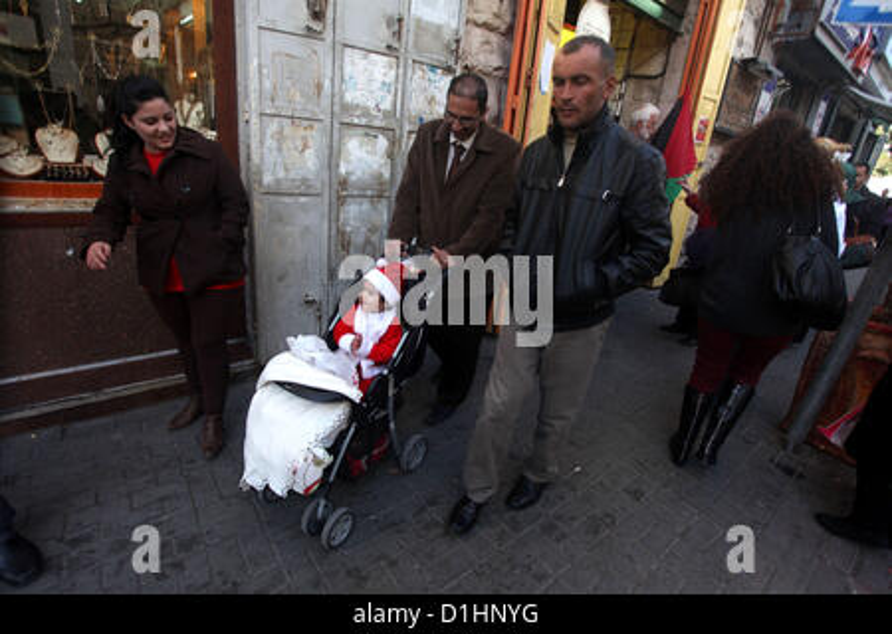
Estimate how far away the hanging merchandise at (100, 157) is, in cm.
286.5
